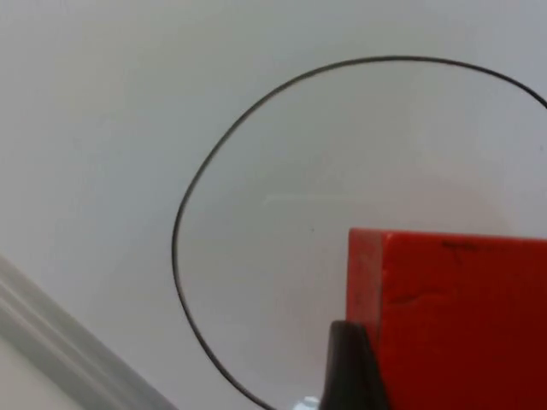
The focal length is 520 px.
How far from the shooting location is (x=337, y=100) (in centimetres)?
15.2

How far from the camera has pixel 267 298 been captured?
151mm

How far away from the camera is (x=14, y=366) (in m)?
0.15

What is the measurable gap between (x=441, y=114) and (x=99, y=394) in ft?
0.42

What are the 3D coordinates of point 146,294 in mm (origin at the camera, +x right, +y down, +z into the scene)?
(-36, 21, 151)

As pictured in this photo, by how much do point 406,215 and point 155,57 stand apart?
8.6cm

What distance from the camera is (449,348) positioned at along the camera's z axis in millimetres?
95

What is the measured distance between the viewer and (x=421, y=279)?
0.10 meters

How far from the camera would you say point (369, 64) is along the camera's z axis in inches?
6.00

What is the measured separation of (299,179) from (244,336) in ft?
0.16

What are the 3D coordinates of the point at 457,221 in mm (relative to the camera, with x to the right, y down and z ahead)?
(53, 0, 151)

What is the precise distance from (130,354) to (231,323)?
3.0 centimetres

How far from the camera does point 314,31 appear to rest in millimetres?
153

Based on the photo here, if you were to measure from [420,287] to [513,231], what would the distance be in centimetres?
7.0

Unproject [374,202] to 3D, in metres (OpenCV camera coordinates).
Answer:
(0.030, -0.005, 0.151)

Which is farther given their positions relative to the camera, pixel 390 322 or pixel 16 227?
pixel 16 227

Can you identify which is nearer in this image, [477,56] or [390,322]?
[390,322]

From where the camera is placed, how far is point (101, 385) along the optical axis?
150 millimetres

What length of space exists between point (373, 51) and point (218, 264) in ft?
0.25

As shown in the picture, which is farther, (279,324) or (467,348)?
(279,324)

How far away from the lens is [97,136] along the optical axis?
15.2 centimetres
